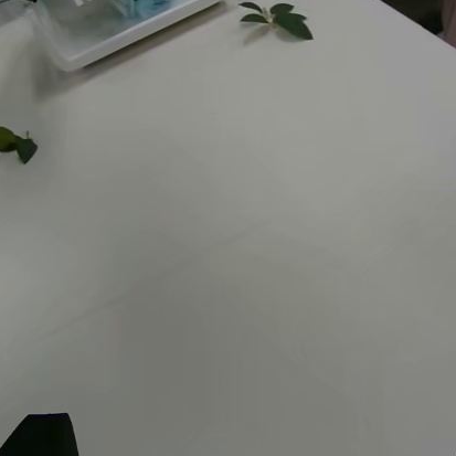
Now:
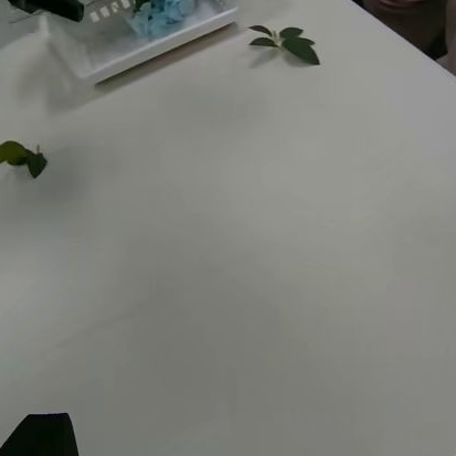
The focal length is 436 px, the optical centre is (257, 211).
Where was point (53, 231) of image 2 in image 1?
[47, 215]
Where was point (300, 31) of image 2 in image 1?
[291, 7]
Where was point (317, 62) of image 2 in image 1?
[310, 37]
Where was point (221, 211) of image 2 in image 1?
[220, 187]
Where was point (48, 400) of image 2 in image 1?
[51, 383]
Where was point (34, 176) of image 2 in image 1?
[24, 162]
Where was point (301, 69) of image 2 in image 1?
[294, 44]
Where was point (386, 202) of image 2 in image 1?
[388, 171]
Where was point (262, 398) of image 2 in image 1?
[272, 369]
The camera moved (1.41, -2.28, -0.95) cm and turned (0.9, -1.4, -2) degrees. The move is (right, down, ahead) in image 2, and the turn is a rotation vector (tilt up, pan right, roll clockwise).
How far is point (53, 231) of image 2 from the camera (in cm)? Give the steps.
In image 1: (47, 215)
Lens distortion: small
With the camera's turn undone = (47, 215) rotated by (-0.9, 1.4, 2) degrees = (60, 215)
Shift in y = 215 - 231 = -16 px
Pixels from centre = 215 - 211 = 4 px
Depth = (focal length · move down - pixels from centre · move ahead) / shift = (436 · (-2.28) - 4 · (-0.95)) / (-16) = (-994.08 - (-3.8)) / (-16) = -990.28 / (-16) = 61.9 cm
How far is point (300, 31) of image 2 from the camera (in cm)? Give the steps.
In image 1: (291, 7)
Lens distortion: small
With the camera's turn undone = (291, 7) rotated by (-0.9, 1.4, 2) degrees = (308, 16)
Shift in y = 16 - 31 = -15 px
Pixels from centre = 16 - 211 = -195 px
Depth = (focal length · move down - pixels from centre · move ahead) / shift = (436 · (-2.28) - (-195) · (-0.95)) / (-15) = (-994.08 - 185.25) / (-15) = -1179.33 / (-15) = 78.6 cm
